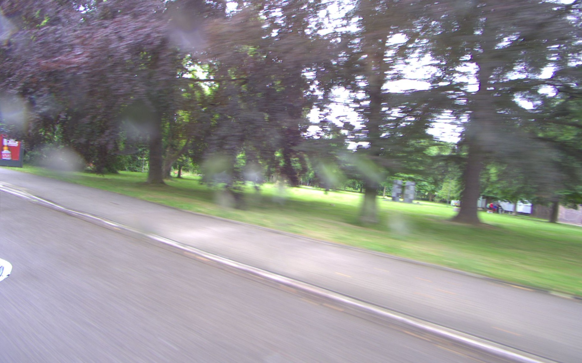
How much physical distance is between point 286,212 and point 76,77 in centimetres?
847

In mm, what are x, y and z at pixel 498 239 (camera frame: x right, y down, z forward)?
(8179, 1897, 11886)

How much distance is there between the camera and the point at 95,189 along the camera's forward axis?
13.8 m

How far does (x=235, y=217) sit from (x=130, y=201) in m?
4.55

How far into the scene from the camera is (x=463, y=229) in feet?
45.2

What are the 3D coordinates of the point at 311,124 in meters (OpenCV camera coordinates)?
(0.75, -2.44, 11.63)

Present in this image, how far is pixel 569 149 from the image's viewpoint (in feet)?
52.0

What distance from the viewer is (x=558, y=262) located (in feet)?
26.9

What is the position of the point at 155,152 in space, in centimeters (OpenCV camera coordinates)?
(-679, -176, 1491)

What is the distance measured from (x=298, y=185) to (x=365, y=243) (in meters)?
11.5

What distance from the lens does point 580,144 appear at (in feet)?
49.2

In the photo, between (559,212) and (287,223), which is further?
(559,212)

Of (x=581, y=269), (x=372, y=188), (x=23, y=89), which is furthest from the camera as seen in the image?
(x=23, y=89)

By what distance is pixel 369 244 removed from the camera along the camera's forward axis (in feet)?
24.9

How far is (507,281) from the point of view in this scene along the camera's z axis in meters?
5.79

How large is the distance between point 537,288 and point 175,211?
1001 centimetres

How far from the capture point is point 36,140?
19.0 meters

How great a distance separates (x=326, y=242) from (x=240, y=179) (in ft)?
14.1

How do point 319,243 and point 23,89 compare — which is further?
point 23,89

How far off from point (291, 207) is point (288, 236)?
22.5ft

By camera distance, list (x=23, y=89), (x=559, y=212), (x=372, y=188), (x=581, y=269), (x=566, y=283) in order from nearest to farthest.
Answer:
(x=566, y=283), (x=581, y=269), (x=372, y=188), (x=23, y=89), (x=559, y=212)

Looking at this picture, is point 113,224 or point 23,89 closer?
point 113,224

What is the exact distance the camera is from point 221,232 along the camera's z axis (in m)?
7.86
